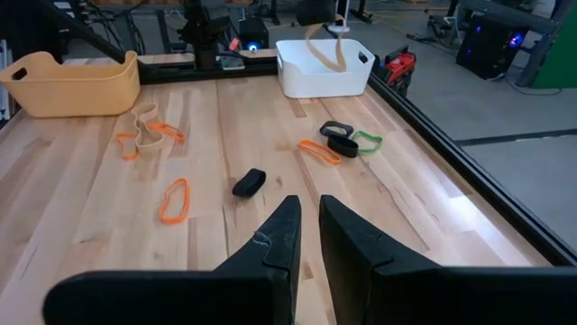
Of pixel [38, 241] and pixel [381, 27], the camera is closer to pixel [38, 241].
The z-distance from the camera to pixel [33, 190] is 39.5 centimetres.
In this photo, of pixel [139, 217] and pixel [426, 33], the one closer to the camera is pixel [139, 217].
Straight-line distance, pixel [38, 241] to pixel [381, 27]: 456.2 centimetres.
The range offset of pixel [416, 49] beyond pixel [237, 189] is 307.9 centimetres.
